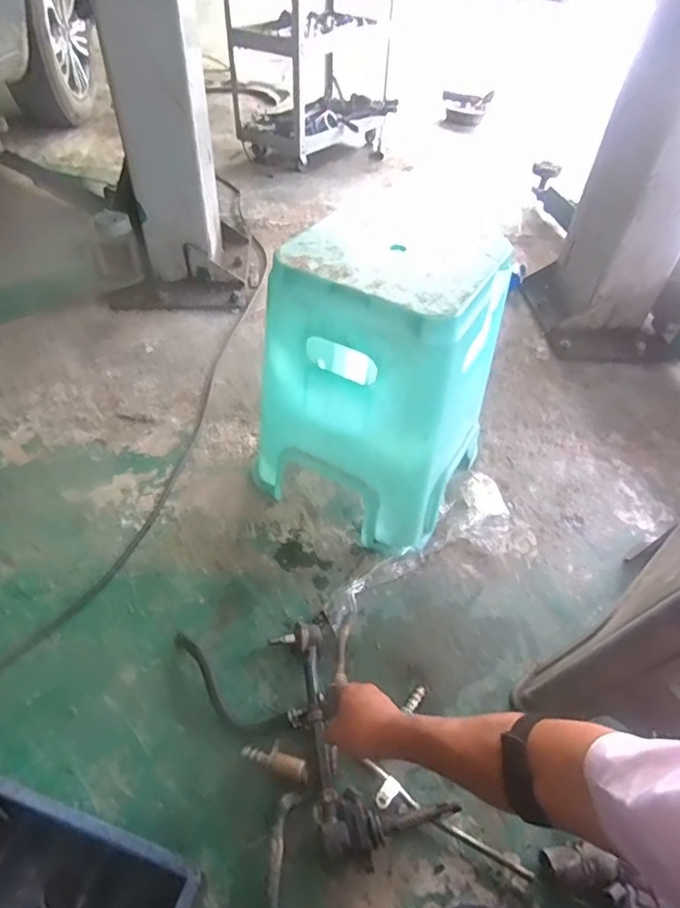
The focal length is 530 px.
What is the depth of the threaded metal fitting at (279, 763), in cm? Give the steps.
Edges: (241, 750), (309, 780)
True size ≈ 10.0 cm
Size in the image = √((309 − 241)² + (780 − 750)²) = 74 px
Depth = focal length × true size / size in the image = 530 × 10.0 / 74 = 71.6 cm
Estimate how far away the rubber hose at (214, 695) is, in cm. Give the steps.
Edges: (175, 638), (291, 728)
True size ≈ 21.4 cm
Size in the image = √((291 − 175)² + (728 − 638)²) = 147 px
Depth = focal length × true size / size in the image = 530 × 21.4 / 147 = 77.2 cm
